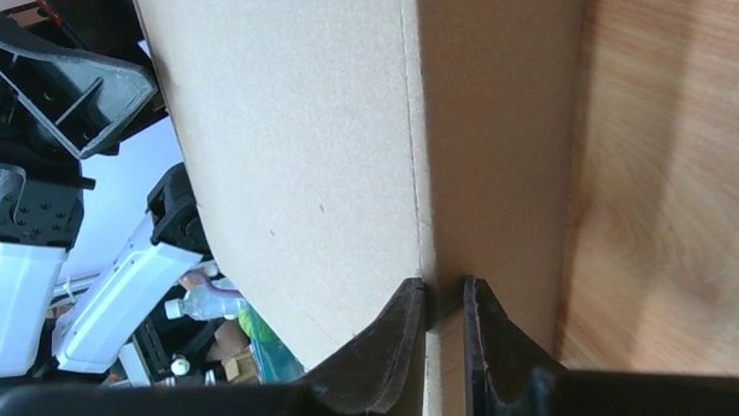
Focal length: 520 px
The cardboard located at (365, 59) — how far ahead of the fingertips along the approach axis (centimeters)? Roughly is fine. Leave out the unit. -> 3
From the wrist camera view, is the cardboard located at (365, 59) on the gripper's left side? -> Yes.
